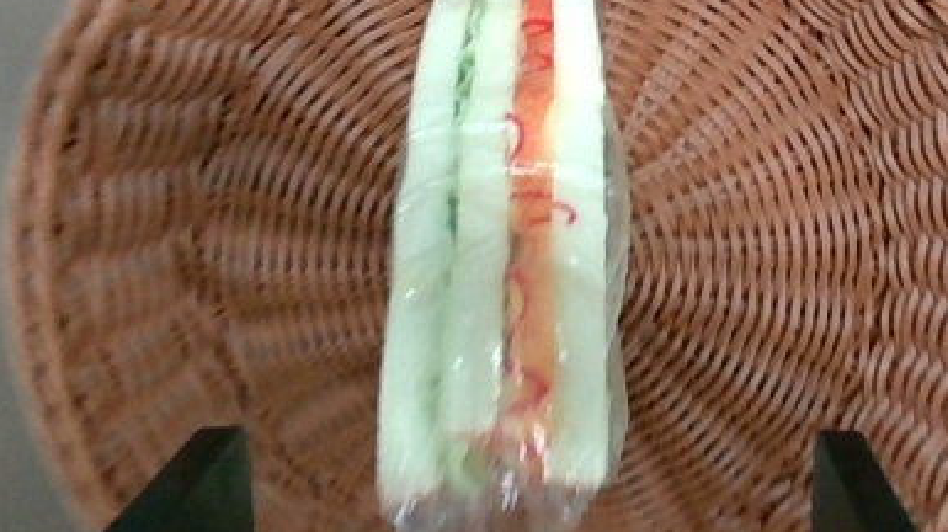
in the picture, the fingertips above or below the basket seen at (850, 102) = Below.
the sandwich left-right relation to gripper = Left.
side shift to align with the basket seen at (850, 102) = 90 mm right.
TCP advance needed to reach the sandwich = 50 mm.
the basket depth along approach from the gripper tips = 152 mm.
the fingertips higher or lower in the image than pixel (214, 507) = Higher.
